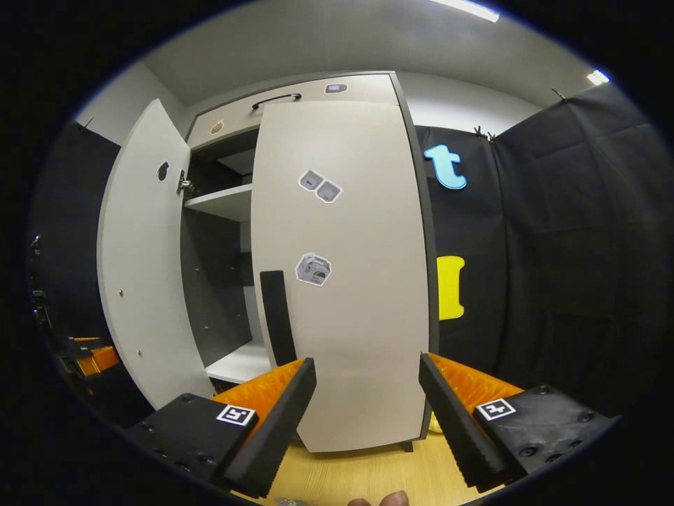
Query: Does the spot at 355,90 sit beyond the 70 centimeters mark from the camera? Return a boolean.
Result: False
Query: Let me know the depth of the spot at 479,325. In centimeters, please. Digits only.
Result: 87.2
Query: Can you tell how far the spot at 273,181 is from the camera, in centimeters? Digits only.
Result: 33.8
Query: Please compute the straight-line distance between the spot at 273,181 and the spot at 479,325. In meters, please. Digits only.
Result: 1.087
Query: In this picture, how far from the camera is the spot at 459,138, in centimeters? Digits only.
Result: 96.2
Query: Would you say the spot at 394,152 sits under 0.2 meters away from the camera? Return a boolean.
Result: False
